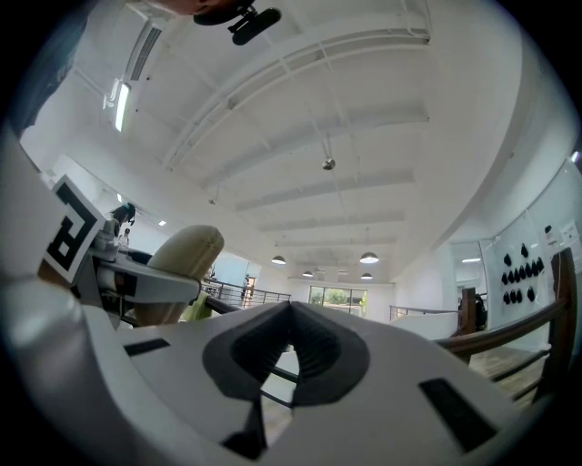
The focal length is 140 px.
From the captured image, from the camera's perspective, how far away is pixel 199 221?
4834mm

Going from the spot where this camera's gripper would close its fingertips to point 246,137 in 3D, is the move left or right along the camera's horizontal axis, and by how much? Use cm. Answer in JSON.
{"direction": "left", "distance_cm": 93.6}

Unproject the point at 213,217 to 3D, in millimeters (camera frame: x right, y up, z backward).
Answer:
(-3181, 639, -4958)

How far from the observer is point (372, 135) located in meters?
1.943

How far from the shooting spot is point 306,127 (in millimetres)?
2092

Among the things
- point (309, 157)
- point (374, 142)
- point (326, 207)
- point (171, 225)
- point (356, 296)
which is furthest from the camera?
point (356, 296)

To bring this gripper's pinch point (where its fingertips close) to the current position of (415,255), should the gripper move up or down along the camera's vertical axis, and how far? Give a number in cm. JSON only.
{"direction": "down", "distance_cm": 52.8}

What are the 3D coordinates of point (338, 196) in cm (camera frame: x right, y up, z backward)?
(123.3, 103.2, -354.4)

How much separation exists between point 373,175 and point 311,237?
3565mm

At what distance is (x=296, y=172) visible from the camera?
3.182m

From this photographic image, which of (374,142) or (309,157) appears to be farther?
(309,157)

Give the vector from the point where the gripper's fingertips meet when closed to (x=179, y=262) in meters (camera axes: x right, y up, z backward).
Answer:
(-0.127, 0.020, -0.025)

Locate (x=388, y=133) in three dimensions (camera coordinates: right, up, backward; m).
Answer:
(1.696, 1.793, -1.810)

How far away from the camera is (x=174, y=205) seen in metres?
3.946

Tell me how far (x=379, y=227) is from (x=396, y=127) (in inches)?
131.11

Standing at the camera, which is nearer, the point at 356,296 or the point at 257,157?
the point at 257,157

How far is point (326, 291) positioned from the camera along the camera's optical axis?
21.708 feet

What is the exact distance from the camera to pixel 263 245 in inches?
260.13

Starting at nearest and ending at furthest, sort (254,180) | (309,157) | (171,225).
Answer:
(309,157) < (254,180) < (171,225)

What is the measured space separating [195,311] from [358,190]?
3.815 metres

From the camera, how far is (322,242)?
590.6cm

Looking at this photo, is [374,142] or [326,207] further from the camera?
[326,207]

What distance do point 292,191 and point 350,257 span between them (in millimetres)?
4426

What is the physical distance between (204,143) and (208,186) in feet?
5.159

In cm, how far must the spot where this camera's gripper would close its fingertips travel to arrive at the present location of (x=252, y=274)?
699.6

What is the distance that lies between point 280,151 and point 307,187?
1318 millimetres

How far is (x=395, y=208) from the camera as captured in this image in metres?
3.464
